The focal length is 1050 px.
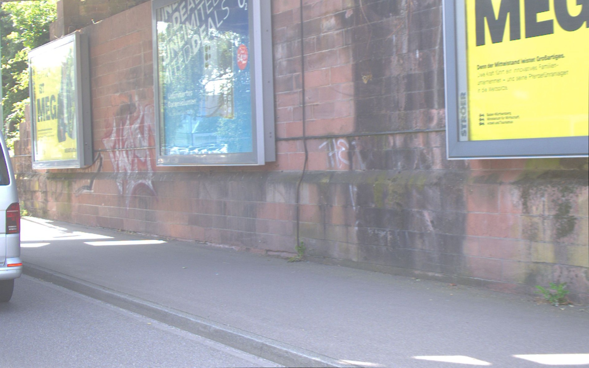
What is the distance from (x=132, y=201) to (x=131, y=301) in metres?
8.66

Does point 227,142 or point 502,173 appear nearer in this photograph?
point 502,173

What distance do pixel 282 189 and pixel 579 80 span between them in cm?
589

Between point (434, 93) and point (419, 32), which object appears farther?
point (419, 32)

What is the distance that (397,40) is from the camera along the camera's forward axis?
11897mm

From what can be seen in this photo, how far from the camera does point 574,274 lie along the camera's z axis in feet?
31.2

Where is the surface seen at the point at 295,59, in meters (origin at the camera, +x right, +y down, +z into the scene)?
(0.05, -1.61, 14.04)

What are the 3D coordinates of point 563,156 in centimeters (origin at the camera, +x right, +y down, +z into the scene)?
(238, -20, 922)

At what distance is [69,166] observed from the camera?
2199cm

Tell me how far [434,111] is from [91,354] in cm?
442

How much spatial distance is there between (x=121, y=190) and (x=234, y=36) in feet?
19.6

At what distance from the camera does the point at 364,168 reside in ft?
41.6

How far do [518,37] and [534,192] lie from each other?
1450 mm

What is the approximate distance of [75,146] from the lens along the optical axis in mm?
22155

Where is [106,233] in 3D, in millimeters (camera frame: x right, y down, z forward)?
(-3583, 1019, 20269)

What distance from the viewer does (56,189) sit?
78.2 feet

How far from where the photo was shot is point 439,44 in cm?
1074

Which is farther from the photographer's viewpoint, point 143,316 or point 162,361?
point 143,316

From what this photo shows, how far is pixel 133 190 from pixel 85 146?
3212 millimetres

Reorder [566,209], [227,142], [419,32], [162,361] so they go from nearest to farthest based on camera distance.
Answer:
[162,361] → [566,209] → [419,32] → [227,142]

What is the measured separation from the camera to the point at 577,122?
9.16m

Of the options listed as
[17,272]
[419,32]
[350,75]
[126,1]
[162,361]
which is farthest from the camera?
[126,1]

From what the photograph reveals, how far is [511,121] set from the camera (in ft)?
32.5
